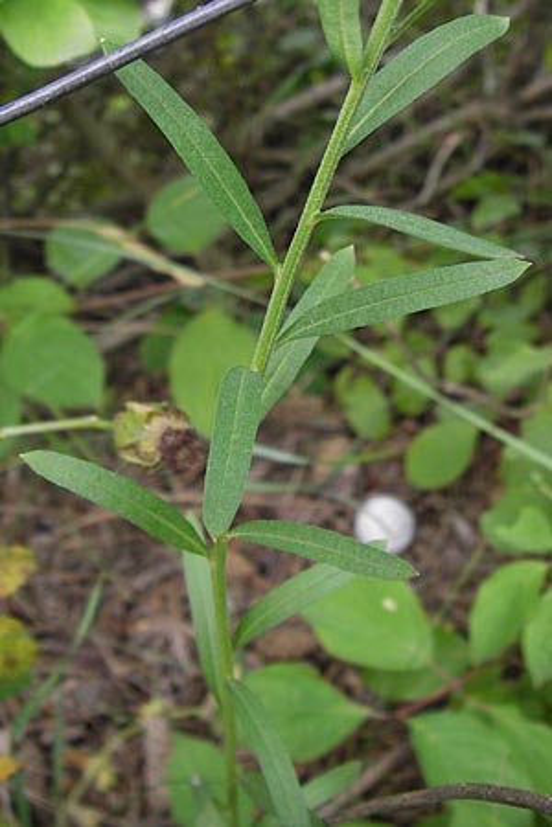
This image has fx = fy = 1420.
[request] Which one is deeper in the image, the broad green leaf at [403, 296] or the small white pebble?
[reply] The small white pebble
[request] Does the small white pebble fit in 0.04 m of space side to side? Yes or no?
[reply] Yes
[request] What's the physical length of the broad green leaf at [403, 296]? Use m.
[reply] 0.058 m
